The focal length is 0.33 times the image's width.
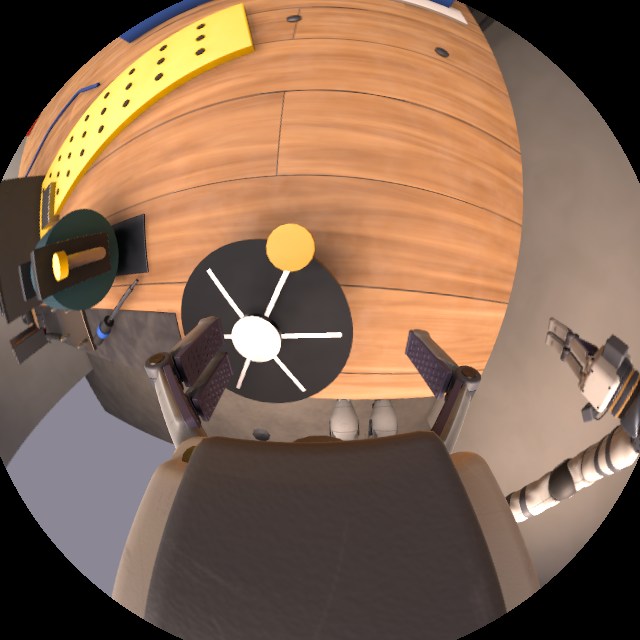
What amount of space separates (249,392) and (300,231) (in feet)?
0.625

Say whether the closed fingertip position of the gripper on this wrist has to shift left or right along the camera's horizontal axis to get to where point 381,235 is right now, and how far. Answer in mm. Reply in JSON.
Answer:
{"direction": "right", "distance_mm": 79}

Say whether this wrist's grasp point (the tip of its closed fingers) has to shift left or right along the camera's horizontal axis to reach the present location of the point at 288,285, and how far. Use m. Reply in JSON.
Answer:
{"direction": "left", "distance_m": 0.025}

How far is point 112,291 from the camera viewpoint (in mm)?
276

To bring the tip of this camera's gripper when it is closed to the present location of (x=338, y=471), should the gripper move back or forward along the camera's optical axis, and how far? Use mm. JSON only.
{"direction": "back", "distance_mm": 115}

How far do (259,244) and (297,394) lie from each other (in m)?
0.160

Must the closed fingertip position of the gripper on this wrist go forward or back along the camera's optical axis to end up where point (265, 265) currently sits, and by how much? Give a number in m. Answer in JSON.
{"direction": "forward", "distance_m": 0.035}

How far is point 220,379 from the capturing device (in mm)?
116

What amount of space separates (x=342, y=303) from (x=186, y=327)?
16.5 cm

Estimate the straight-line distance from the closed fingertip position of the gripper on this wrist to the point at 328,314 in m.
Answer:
0.056

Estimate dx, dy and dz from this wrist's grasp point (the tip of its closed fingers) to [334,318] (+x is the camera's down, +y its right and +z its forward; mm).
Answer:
(-18, 15, 53)

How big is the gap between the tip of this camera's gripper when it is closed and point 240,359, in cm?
11.3

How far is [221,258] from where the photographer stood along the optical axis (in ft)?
0.540

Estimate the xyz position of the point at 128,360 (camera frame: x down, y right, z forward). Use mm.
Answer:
(95, -449, 339)

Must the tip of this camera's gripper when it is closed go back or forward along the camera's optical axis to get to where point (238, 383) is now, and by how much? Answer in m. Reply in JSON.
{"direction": "forward", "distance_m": 0.088}

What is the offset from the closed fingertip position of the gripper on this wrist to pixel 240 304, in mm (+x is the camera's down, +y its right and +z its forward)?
(-30, -70, 50)

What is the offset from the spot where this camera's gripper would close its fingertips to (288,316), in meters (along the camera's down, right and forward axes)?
(-0.019, -0.026, 0.053)

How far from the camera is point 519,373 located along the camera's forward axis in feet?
2.080

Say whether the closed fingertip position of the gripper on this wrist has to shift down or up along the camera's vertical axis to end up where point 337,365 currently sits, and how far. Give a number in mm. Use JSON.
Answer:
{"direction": "down", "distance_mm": 29}

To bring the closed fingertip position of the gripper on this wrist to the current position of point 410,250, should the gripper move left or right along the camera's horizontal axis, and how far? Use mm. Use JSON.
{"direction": "right", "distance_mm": 120}
